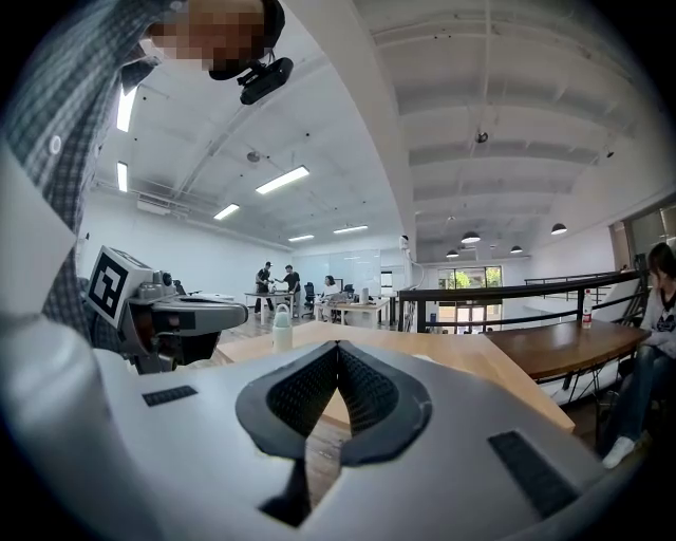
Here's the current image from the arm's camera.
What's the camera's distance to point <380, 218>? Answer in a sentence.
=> Measured from the camera, point <380, 218> is 580.5 centimetres away.
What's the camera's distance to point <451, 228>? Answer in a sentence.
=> Measured from the camera, point <451, 228> is 540.2 centimetres away.
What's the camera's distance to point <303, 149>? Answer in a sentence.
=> Measured from the camera, point <303, 149> is 266.5 centimetres away.
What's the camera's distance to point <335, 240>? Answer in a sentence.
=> Measured from the camera, point <335, 240> is 614.0 centimetres away.
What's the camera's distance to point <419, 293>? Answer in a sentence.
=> Measured from the camera, point <419, 293> is 103.7 centimetres away.
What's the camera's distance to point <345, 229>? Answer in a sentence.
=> Measured from the camera, point <345, 229> is 514.5 centimetres away.
